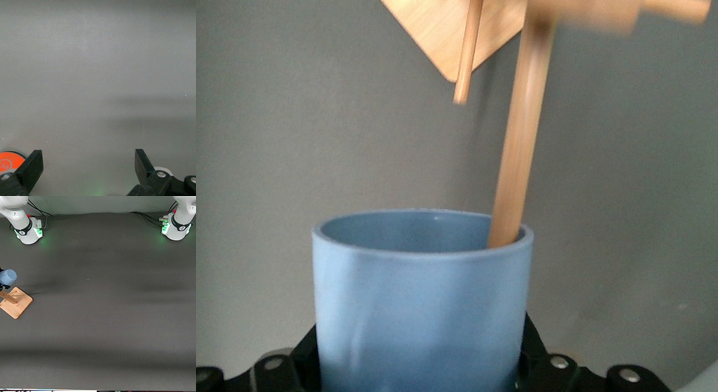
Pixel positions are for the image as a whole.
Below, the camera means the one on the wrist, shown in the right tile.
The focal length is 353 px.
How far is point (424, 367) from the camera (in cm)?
9.7
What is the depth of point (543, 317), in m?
0.650
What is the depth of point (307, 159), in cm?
47.0
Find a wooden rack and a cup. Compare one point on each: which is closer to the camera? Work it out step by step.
Wooden rack: pixel (512, 19), depth ~ 37.3 cm
Cup: pixel (421, 319), depth ~ 9.4 cm
Comparison: 9.4 < 37.3
Closer to the camera: cup
